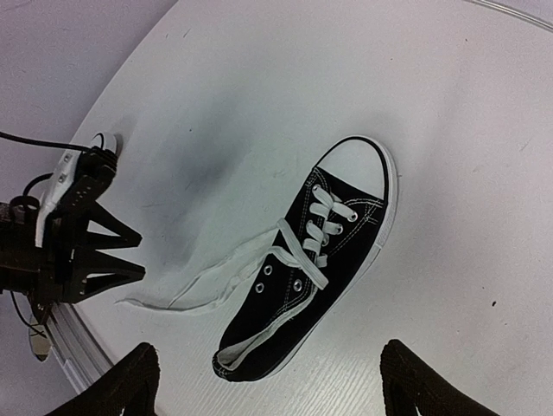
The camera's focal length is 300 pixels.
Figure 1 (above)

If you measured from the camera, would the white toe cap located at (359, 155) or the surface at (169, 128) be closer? white toe cap located at (359, 155)
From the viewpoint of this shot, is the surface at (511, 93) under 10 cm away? Nope
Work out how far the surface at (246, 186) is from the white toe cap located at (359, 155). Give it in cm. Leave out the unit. 13.4
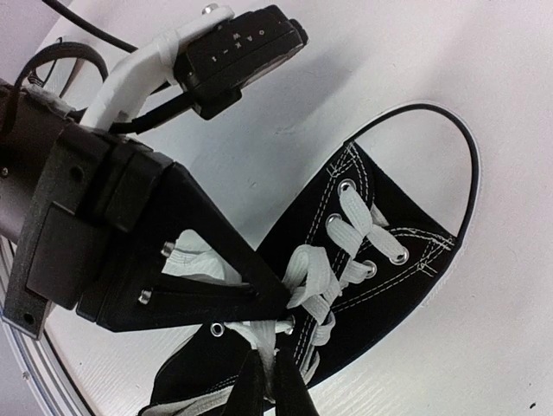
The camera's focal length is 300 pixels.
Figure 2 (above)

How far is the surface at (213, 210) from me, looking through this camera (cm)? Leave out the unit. 10.3
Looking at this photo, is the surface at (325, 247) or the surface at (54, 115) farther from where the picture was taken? surface at (325, 247)
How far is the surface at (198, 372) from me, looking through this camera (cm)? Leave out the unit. 14.8
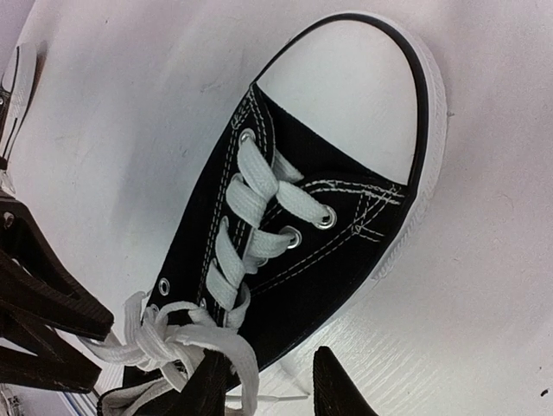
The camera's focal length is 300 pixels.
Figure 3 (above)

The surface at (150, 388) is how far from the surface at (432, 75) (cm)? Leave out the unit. 19.4
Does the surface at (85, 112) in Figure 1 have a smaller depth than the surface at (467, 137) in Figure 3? Nope
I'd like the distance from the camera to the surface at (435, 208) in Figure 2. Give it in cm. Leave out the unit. 12.2
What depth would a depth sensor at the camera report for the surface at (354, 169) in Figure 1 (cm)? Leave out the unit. 25.1
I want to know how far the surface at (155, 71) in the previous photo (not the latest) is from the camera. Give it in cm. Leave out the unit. 9.2
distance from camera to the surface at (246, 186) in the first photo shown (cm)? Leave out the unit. 33.3
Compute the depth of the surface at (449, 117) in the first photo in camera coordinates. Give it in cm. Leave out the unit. 27.0
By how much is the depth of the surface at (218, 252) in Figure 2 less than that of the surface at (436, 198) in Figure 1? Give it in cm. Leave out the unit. 14.4
